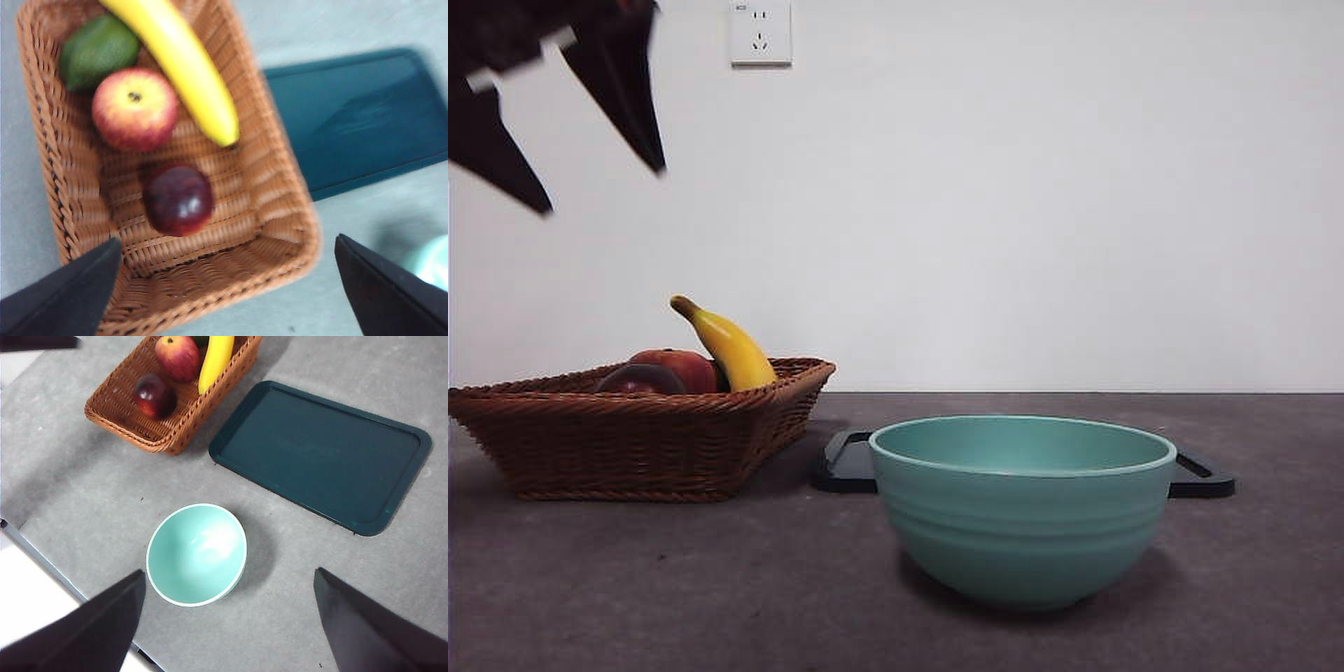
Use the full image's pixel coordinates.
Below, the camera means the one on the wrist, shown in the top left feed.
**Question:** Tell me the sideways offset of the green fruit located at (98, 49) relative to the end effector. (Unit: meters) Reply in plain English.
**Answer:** The lateral offset of the green fruit located at (98, 49) from the gripper fingertips is 0.112 m to the left.

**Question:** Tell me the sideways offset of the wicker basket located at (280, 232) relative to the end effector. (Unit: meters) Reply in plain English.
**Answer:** The lateral offset of the wicker basket located at (280, 232) from the gripper fingertips is 0.045 m to the right.

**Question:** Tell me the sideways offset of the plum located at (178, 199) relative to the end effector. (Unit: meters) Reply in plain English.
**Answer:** The lateral offset of the plum located at (178, 199) from the gripper fingertips is 0.040 m to the left.

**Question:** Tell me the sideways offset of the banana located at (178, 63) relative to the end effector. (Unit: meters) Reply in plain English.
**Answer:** The lateral offset of the banana located at (178, 63) from the gripper fingertips is 0.046 m to the left.

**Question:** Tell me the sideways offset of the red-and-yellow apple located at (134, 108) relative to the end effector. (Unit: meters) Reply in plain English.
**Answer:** The lateral offset of the red-and-yellow apple located at (134, 108) from the gripper fingertips is 0.074 m to the left.

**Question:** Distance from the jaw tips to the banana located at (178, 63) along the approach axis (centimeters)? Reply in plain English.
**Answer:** The fingertips would draw level with the banana located at (178, 63) after a forward move of 19.3 cm.

